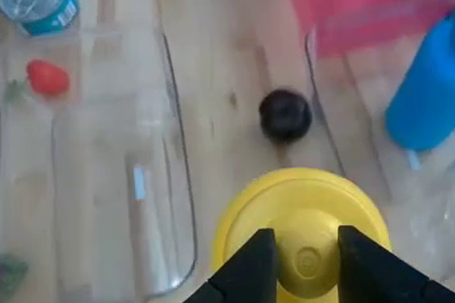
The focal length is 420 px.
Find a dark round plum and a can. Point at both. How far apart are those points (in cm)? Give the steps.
Dark round plum: pixel (286, 117), depth ≈ 42.1 cm
Can: pixel (37, 3), depth ≈ 47.8 cm
Difference in the image plane ≈ 32.0 cm
Depth difference = 47.8 − 42.1 = 5.7 cm
Straight-line distance = √(difference in the image plane² + depth difference²) = √(32.0² + 5.7²) = 32.5 cm
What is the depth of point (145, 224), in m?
0.43
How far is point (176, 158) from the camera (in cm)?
45.7
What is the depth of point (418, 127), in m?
0.41
